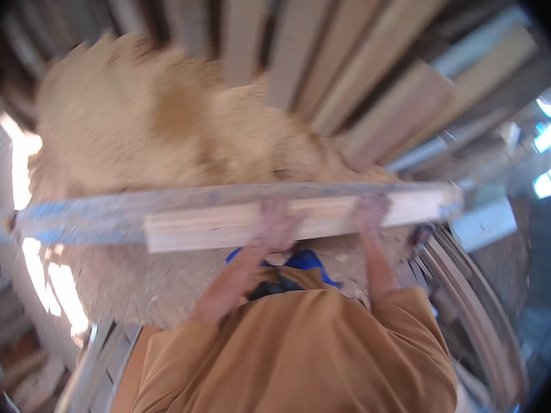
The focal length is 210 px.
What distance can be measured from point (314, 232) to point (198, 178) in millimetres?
489

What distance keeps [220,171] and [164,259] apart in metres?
0.815

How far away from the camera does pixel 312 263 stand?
76.9 cm

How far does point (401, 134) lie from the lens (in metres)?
0.863

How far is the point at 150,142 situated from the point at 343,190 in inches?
28.10

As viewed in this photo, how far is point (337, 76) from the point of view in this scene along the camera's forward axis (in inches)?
26.10

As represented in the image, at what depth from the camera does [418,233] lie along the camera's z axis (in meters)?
1.371

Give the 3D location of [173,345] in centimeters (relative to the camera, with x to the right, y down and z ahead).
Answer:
(-14.6, 20.4, 23.5)

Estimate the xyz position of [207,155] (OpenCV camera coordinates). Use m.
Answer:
(-0.263, -0.199, 0.775)

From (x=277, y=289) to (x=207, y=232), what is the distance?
24.7 cm

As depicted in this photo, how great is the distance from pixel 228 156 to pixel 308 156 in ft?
1.400

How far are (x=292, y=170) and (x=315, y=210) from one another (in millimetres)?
469

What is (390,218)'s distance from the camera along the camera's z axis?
0.624 meters

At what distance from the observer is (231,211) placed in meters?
0.590

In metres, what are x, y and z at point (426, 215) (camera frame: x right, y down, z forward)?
(0.591, 0.030, 0.677)

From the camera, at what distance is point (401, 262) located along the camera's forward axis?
4.810 feet

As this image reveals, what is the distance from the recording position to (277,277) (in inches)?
20.58

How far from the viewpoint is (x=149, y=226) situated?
534 mm
